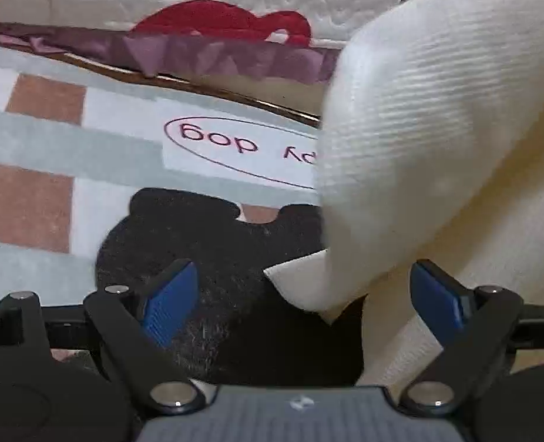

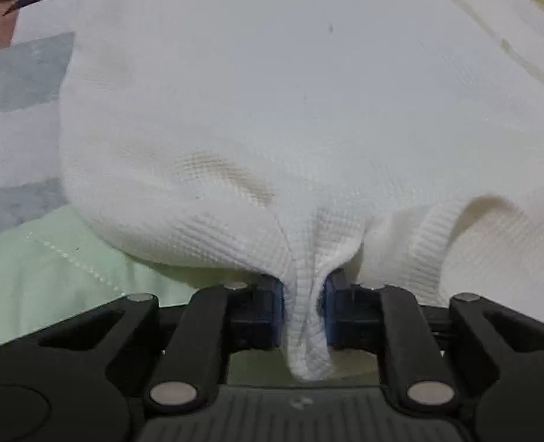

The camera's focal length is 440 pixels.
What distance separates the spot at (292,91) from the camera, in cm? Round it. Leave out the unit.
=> 24
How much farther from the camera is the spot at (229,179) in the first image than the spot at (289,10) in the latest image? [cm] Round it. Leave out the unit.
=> 10
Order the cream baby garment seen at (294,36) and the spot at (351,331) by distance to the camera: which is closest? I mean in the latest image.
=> spot at (351,331)
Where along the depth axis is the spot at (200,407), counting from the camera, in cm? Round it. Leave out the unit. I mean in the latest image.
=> 7
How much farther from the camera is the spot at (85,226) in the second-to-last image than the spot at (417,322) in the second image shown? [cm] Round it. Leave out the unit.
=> 19
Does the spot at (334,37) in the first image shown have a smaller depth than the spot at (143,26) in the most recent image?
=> No
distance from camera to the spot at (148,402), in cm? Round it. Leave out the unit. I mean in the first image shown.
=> 7
